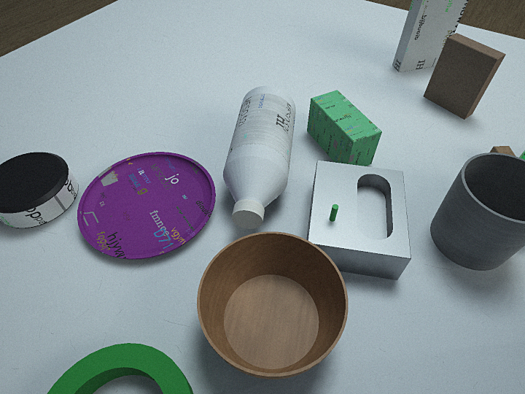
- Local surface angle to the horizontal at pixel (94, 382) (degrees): 90 degrees
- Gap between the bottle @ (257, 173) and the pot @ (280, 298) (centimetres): 2.6 cm
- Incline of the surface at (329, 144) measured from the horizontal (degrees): 90 degrees
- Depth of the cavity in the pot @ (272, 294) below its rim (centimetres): 4.9 cm
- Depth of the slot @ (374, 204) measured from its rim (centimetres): 1.9 cm
